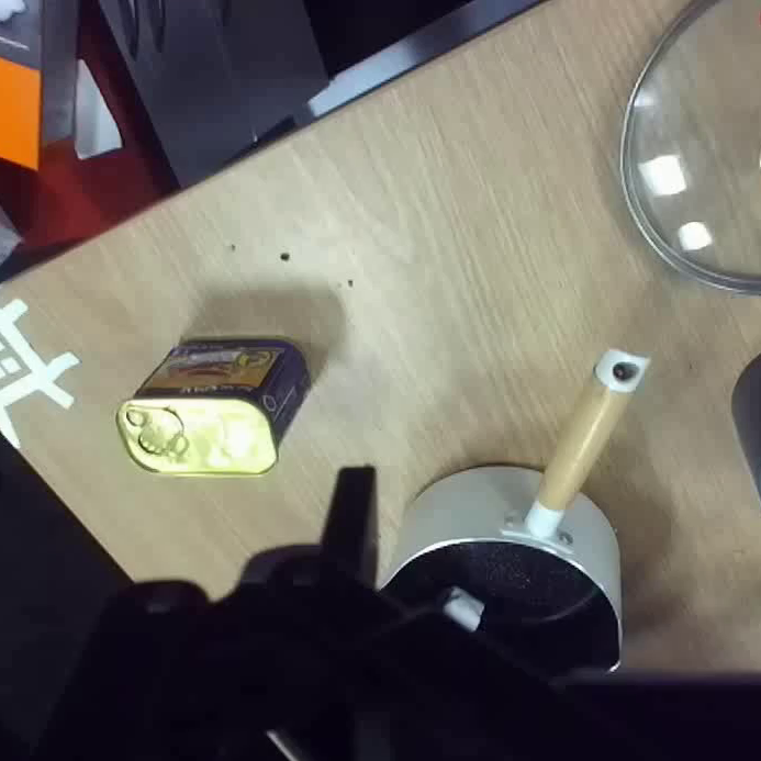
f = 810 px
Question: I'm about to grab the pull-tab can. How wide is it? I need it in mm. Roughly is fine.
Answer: It measures about 107 millimeters.

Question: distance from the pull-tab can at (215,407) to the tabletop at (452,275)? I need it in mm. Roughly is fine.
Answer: Somewhere around 162 millimeters.

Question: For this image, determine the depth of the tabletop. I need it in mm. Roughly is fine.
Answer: 490 millimeters or so.

